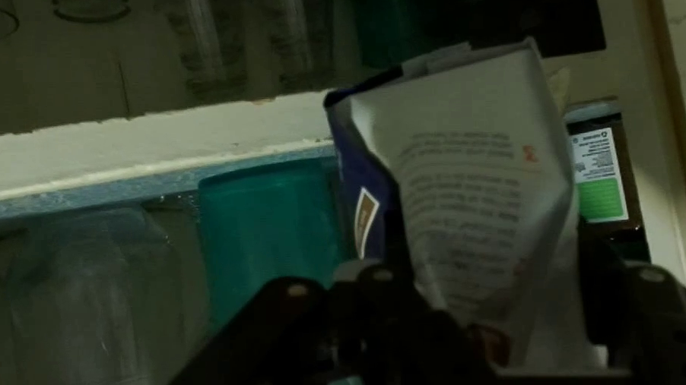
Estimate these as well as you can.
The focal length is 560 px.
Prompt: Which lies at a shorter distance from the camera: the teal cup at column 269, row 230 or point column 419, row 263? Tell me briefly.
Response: Point column 419, row 263, I think.

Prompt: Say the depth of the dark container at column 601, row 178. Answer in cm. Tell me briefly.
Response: Its depth is about 40.3cm.

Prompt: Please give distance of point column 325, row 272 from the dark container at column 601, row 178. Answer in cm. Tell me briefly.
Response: It's about 23.2cm.

